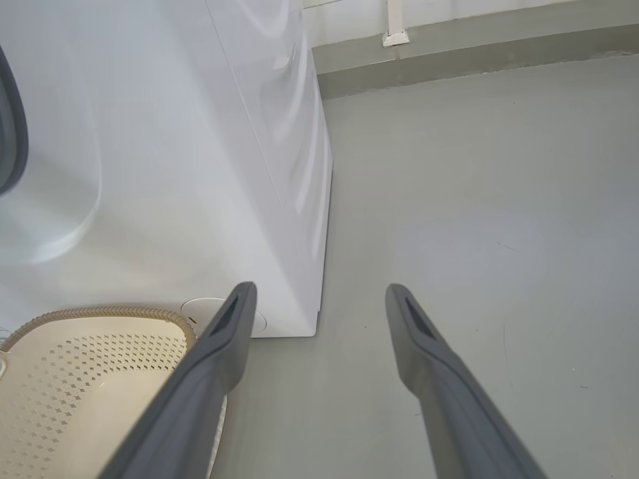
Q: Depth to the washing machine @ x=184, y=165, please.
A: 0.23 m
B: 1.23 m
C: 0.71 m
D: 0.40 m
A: A
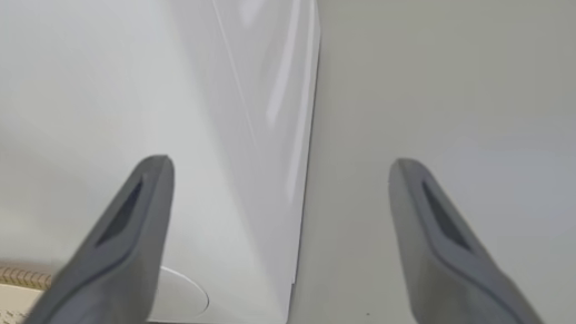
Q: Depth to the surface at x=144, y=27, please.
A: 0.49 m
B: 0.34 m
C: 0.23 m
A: C
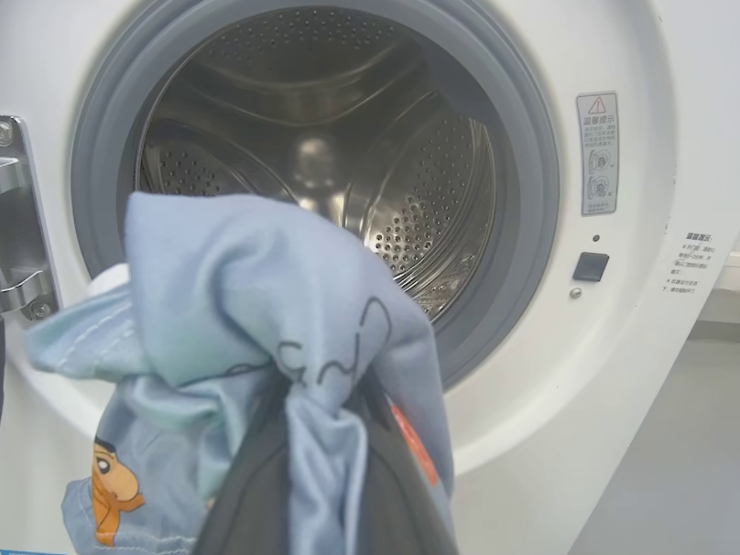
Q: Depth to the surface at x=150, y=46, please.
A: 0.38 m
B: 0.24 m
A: B
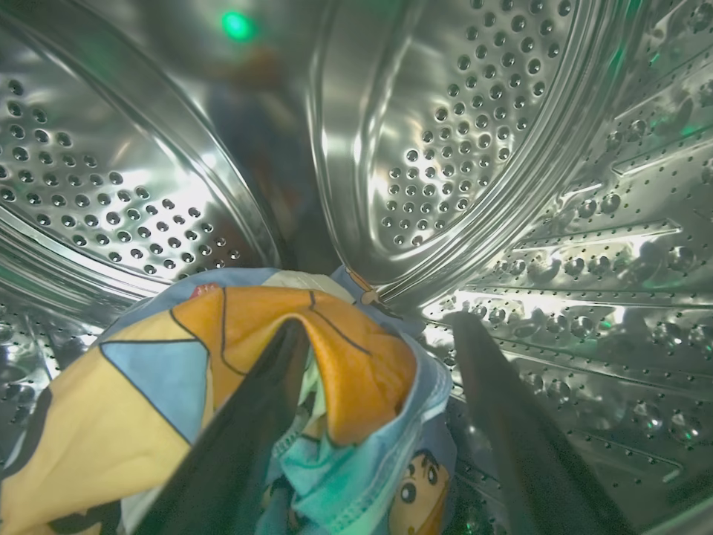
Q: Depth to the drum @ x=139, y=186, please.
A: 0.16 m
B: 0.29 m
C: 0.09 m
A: B
